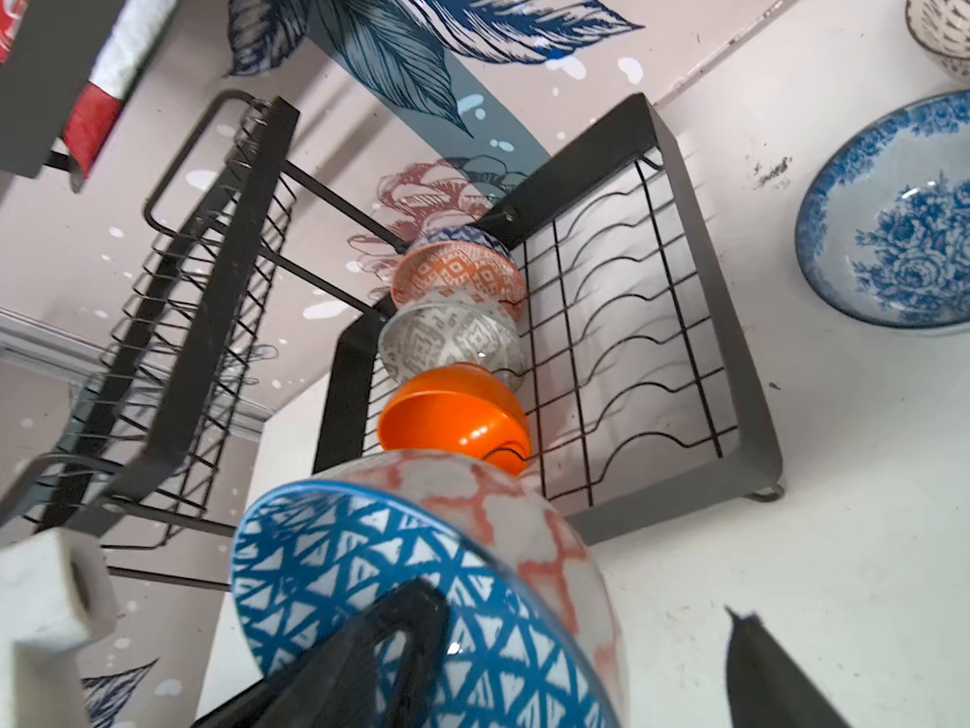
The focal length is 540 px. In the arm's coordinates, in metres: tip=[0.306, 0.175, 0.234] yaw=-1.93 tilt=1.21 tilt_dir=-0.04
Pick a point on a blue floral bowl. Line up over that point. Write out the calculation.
Blue floral bowl: at (949, 210)
Spot straight below the gripper: (601, 656)
Error right in the picture ≈ 0.109 m
Error up in the picture ≈ 0.202 m
Picture right, in the arm's axes = (cos(yaw), sin(yaw)) = (cos(-1.93), sin(-1.93)) = (-0.352, -0.936)
Picture up, in the arm's axes = (-sin(yaw), cos(yaw)) = (0.936, -0.352)
Move = error right × picture right + error up × picture up = 0.109 × (-0.352, -0.936) + 0.202 × (0.936, -0.352) = (0.151, -0.173) m
Goal = tip + move = (0.306, 0.175) + (0.151, -0.173) = (0.457, 0.002) m
Distance to move = √(0.151² + (-0.173)²) = 0.230 m
Lined up before the move (within 0.02 m)? 0.230 ≥ 0.02, so no
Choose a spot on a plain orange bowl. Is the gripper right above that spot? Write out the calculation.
Plain orange bowl: at (438, 416)
Spot straight below the gripper: (601, 656)
Error right in the picture ≈ -0.226 m
Error up in the picture ≈ 0.178 m
Picture right, in the arm's axes = (cos(yaw), sin(yaw)) = (cos(-1.93), sin(-1.93)) = (-0.352, -0.936)
Picture up, in the arm's axes = (-sin(yaw), cos(yaw)) = (0.936, -0.352)
Move = error right × picture right + error up × picture up = -0.226 × (-0.352, -0.936) + 0.178 × (0.936, -0.352) = (0.246, 0.149) m
Goal = tip + move = (0.306, 0.175) + (0.246, 0.149) = (0.552, 0.324) m
Distance to move = √(0.246² + 0.149²) = 0.288 m
Lined up (within 0.02 m)? 0.288 ≥ 0.02, so no
